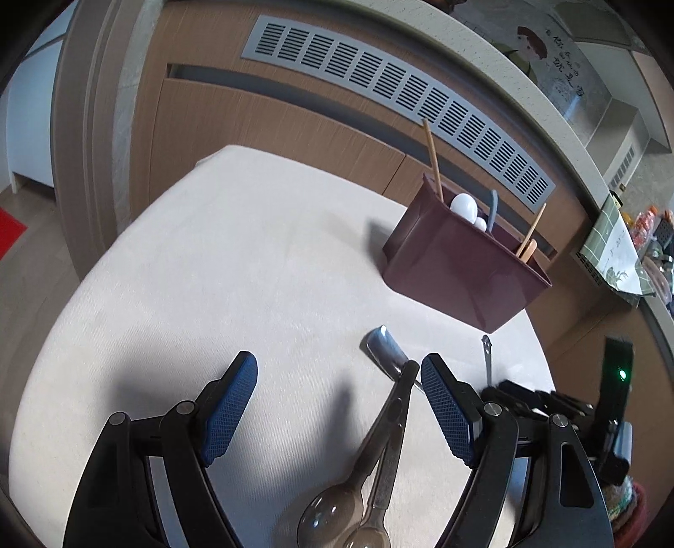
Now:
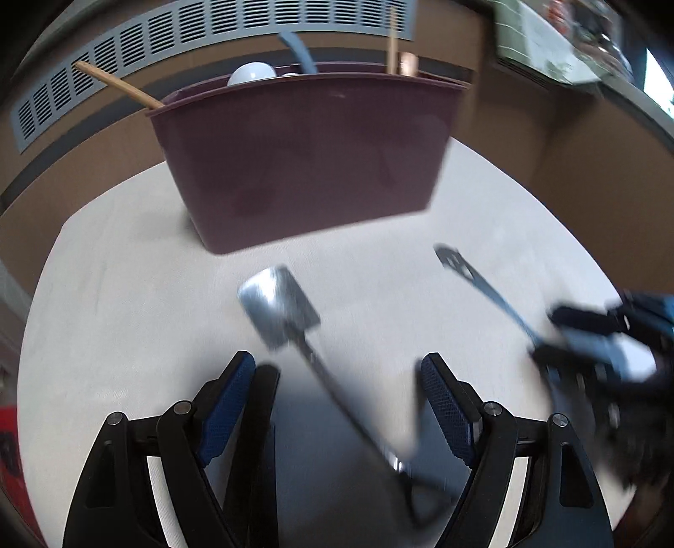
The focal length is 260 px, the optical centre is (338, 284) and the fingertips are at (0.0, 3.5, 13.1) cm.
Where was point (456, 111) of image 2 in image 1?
[537, 296]
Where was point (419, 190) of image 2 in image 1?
[490, 327]
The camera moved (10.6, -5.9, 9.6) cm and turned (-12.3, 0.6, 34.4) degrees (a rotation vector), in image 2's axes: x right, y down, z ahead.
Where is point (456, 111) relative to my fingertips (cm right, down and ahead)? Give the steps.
Match in image 1: (537, 296)
Lens distortion: too large to triangulate
Estimated depth ≈ 12.3 cm
Right of the camera ≈ 7.4 cm
Down from the camera ≈ -10.9 cm
Offset = (right, down, depth) - fingertips = (7.4, -10.9, 12.3) - (0.0, 3.5, 13.1) = (7.4, -14.4, -0.8) cm
Would closing now pinch that exact spot? no
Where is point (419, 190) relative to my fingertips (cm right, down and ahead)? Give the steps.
Match in image 1: (490, 327)
Lens distortion: too large to triangulate
Estimated depth ≈ 17.1 cm
Right of the camera ≈ 5.8 cm
Down from the camera ≈ -6.7 cm
Offset = (right, down, depth) - fingertips = (5.8, -6.7, 17.1) - (0.0, 3.5, 13.1) = (5.8, -10.2, 4.0) cm
Would closing now pinch that exact spot? no
